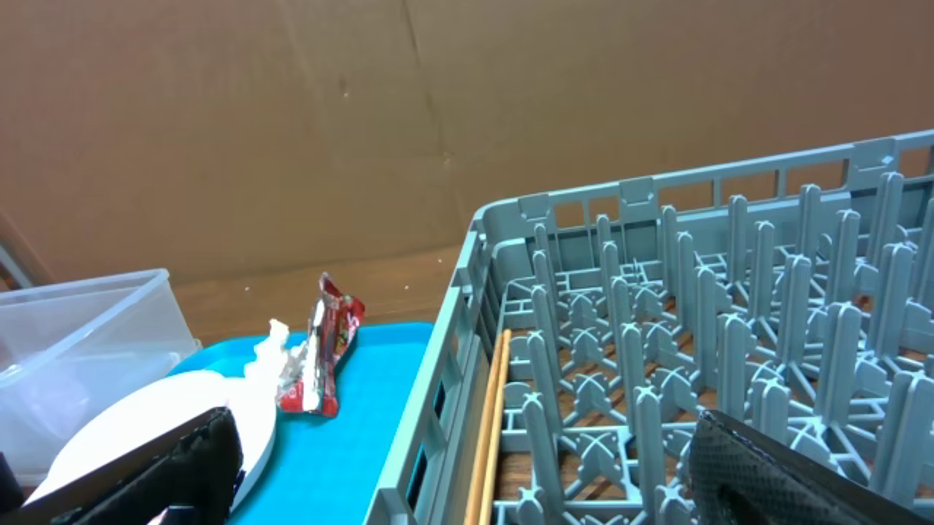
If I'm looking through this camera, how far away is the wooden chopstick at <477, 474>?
268 millimeters
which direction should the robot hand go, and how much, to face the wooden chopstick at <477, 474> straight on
Right: 8 millimeters and down: 151 millimeters
